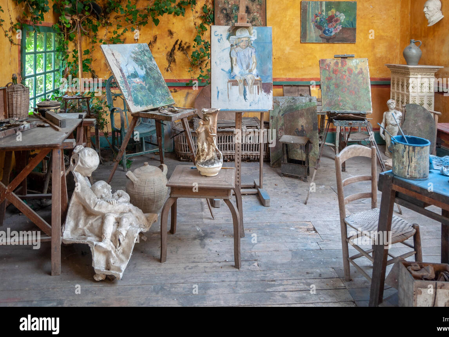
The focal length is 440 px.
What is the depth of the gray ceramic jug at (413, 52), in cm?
646.5
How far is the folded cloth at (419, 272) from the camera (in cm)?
264.3
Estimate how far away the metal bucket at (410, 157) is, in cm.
250.2
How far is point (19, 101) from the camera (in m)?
3.793
